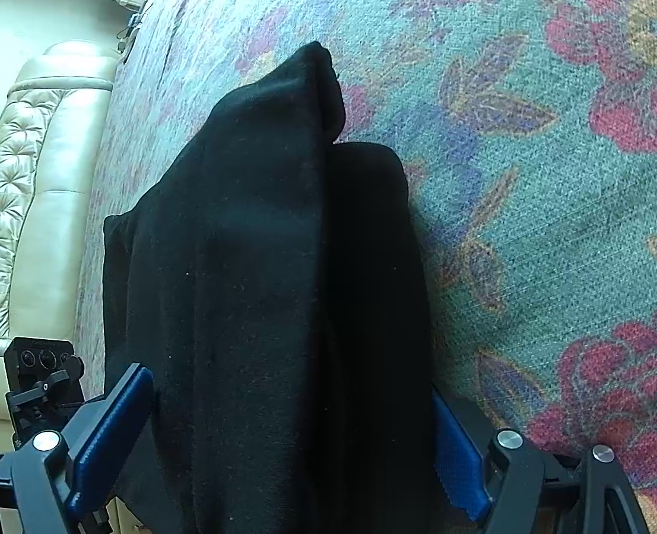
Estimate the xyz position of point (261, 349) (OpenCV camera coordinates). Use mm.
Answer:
(-17, 21, 91)

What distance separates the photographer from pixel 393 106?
0.126 metres

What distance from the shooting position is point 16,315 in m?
0.896

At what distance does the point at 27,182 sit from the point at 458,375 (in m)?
1.603

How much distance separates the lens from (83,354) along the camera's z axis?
32.76 inches

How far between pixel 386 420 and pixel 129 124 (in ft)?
2.895

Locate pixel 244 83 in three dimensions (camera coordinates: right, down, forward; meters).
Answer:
(-0.056, -0.130, 0.230)

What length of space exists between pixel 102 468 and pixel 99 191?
115.8 cm

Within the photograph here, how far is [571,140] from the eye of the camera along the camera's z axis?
0.077m

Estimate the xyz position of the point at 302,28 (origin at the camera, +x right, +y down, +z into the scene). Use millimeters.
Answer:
(-10, -140, 181)

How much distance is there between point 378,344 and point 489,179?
2.22 inches

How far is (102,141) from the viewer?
46.08 inches

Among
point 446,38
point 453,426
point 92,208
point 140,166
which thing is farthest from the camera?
point 92,208

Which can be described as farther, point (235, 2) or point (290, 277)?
point (235, 2)

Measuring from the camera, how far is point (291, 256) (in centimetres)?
9.2

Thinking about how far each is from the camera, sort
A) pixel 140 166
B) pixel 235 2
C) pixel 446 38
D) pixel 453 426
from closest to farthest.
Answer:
pixel 453 426 < pixel 446 38 < pixel 235 2 < pixel 140 166

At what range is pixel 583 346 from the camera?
0.233ft

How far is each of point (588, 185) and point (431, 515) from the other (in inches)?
4.16

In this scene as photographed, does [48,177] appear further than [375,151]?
Yes

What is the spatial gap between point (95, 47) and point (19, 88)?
473 mm

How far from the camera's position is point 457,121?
105 mm

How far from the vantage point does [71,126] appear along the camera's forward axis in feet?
3.942

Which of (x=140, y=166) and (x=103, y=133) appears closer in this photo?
(x=140, y=166)
